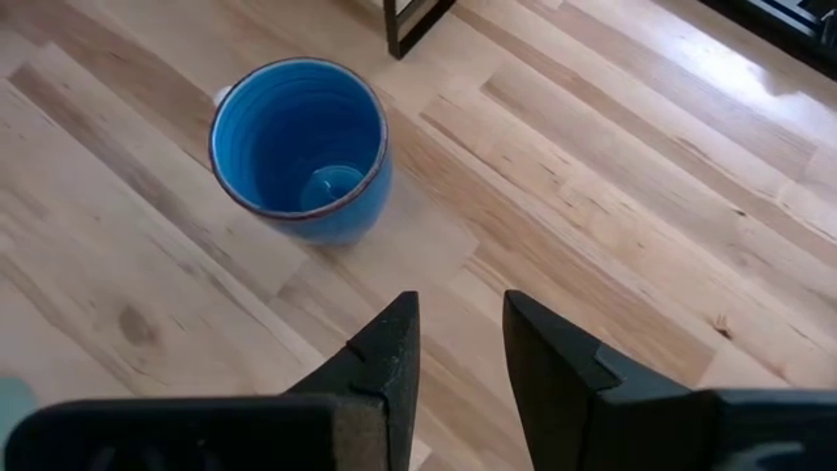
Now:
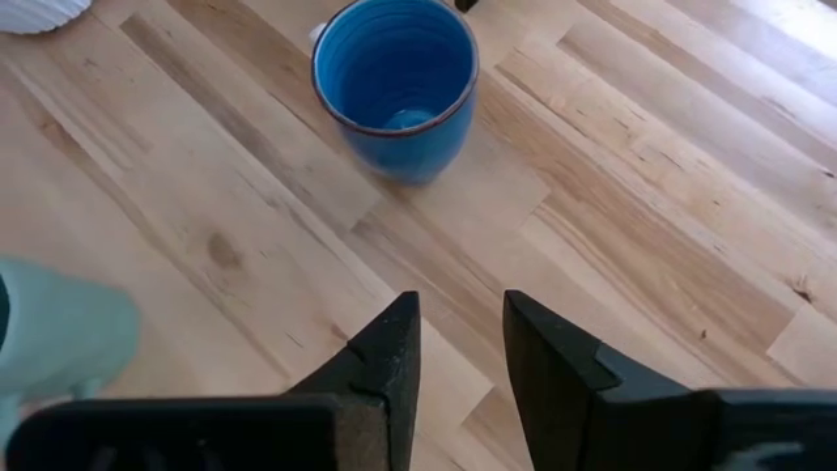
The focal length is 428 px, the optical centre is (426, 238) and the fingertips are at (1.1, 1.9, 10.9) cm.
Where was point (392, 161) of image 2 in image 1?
[313, 233]
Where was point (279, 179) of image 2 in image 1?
[197, 244]
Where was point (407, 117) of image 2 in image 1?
[326, 177]
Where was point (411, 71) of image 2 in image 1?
[325, 130]
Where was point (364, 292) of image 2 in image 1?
[291, 359]
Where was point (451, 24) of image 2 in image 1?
[356, 88]
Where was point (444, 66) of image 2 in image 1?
[353, 127]
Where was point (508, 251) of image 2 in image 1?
[440, 307]
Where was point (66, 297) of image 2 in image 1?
out of view
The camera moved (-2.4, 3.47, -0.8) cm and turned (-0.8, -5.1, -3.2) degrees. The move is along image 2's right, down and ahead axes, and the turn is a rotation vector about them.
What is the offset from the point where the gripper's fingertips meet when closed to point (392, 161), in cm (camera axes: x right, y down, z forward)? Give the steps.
Match in image 1: (313, 233)
Lens distortion: small
Corrected for the turn = (313, 233) rotated by (0.8, 5.1, 3.2) degrees = (353, 222)
Shift in y = 222 − 161 = 61 px
Pixels from centre = 222 − 238 = -16 px
Depth = (focal length × move down − pixels from centre × move ahead) ÷ shift = (428 × 3.47 − (-16) × (-0.8)) ÷ 61 = (1485.16 − 12.8) ÷ 61 = 1472.36 ÷ 61 = 24.1 cm
Right of the camera = (x − centre x) × depth ÷ focal length = (392 − 426) × 24.1 ÷ 428 = -1.9 cm
Down from the camera = (y − centre y) × depth ÷ focal length = (161 − 238) × 24.1 ÷ 428 = -4.3 cm
From the fingertips = (right, down, depth) − fingertips = (-1.9, -4.3, 24.1) − (1.1, 1.9, 10.9) = (-3.0, -6.2, 13.2) cm
Is that point where the fingertips would close? no
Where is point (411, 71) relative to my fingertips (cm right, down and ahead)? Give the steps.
Match in image 1: (325, 130)
Lens distortion: small
Corrected for the turn = (325, 130) rotated by (0.8, 5.1, 3.2) degrees = (370, 121)
Shift in y = 121 − 71 = 50 px
Pixels from centre = 121 − 238 = -117 px
Depth = (focal length × move down − pixels from centre × move ahead) ÷ shift = (428 × 3.47 − (-117) × (-0.8)) ÷ 50 = (1485.16 − 93.6) ÷ 50 = 1391.56 ÷ 50 = 27.8 cm
Right of the camera = (x − centre x) × depth ÷ focal length = (411 − 426) × 27.8 ÷ 428 = -1.0 cm
Down from the camera = (y − centre y) × depth ÷ focal length = (71 − 238) × 27.8 ÷ 428 = -10.8 cm
From the fingertips = (right, down, depth) − fingertips = (-1.0, -10.8, 27.8) − (1.1, 1.9, 10.9) = (-2.1, -12.7, 16.9) cm
Is that point where the fingertips would close? no
